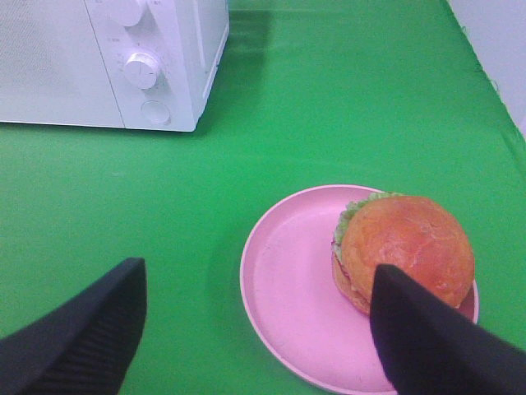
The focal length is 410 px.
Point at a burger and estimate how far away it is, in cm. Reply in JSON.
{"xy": [403, 246], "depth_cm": 30.7}
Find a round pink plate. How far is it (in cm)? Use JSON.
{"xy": [288, 280], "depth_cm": 39.1}
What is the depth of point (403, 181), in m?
0.49
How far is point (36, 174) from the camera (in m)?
0.50
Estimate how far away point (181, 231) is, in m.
0.44
